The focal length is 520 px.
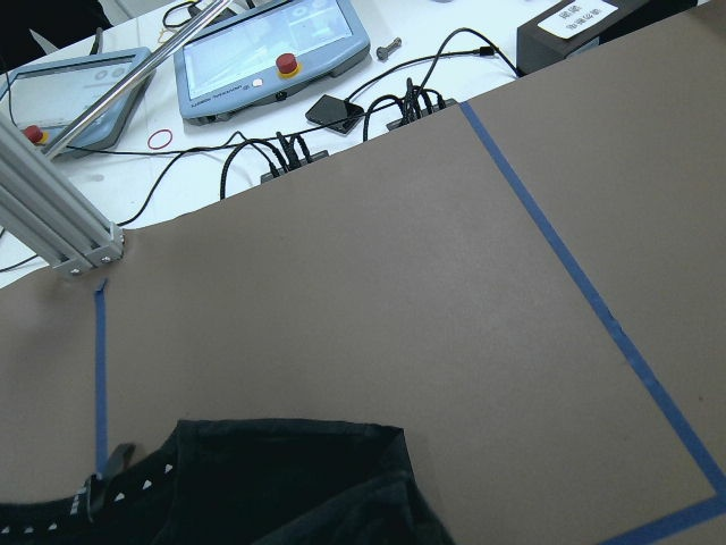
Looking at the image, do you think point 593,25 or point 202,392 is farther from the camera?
point 593,25

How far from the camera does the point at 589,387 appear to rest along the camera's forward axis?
1.175 feet

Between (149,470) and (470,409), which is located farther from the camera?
(149,470)

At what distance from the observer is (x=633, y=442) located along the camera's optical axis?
1.095ft

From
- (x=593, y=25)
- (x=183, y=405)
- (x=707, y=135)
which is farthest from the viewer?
(x=593, y=25)

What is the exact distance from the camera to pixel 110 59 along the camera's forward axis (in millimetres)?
901

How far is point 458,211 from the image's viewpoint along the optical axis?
465 millimetres

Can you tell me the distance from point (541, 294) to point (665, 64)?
0.29 metres

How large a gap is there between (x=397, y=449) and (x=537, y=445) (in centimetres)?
9.2

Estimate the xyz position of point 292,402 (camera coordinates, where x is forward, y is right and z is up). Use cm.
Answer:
(40.1, -5.5, -10.1)

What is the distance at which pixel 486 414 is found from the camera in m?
0.36

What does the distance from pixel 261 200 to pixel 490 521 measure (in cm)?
35.3

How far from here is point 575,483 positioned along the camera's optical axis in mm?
328

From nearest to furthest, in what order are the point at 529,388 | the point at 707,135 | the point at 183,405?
1. the point at 529,388
2. the point at 183,405
3. the point at 707,135

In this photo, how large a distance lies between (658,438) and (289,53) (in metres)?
0.68

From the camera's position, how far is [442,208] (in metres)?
0.47

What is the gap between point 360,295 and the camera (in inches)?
17.32

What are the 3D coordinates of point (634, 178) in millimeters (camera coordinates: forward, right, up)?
(442, 228, 78)

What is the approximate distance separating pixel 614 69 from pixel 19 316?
0.63 metres

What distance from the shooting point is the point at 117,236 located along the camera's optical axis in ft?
1.69

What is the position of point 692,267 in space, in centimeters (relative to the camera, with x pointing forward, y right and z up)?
(38.8, 24.3, 0.3)

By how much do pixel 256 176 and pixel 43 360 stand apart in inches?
13.60

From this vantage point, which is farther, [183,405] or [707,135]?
[707,135]
